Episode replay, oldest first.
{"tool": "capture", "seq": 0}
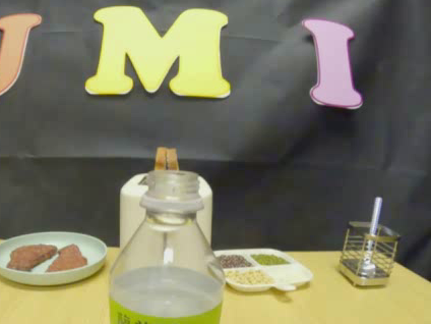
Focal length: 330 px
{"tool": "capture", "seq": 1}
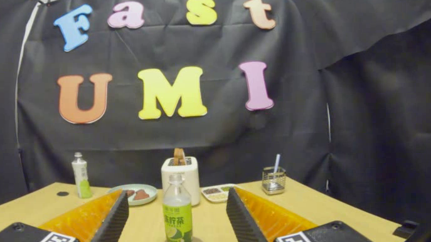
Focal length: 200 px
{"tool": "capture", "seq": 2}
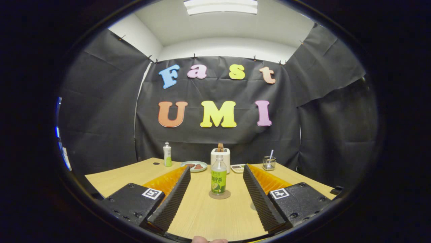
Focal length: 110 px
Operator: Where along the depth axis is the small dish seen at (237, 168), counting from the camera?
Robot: It's roughly 68.4 cm from the lens.
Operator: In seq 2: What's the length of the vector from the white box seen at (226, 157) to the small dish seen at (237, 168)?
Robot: The distance is about 15.6 cm.
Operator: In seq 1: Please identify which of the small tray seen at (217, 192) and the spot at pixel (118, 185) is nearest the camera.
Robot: Pretty sure it's the small tray seen at (217, 192).
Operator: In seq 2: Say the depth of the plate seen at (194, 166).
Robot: Around 72.7 cm.
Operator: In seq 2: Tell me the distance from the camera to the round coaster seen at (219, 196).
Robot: 33.8 cm or so.
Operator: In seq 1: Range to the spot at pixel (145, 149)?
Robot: Approximately 90.8 cm.
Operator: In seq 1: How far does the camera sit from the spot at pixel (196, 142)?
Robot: Its depth is about 96.3 cm.
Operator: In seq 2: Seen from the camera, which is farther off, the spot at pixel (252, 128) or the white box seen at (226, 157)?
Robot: Probably the spot at pixel (252, 128).
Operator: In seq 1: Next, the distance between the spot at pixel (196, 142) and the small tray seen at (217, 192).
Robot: Approximately 32.4 cm.
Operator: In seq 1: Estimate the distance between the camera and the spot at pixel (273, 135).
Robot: Approximately 105.0 cm.
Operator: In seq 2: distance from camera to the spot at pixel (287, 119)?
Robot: 99.8 cm from the camera.
